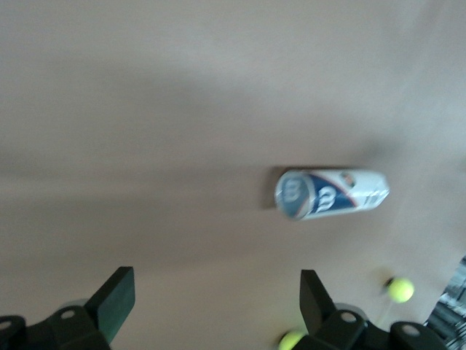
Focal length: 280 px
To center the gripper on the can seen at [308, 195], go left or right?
Horizontally, the can is offset from the gripper to the right.
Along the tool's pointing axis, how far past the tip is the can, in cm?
Depth-wise, along the approach, the can lies in front of the fingers by 23.9 cm.
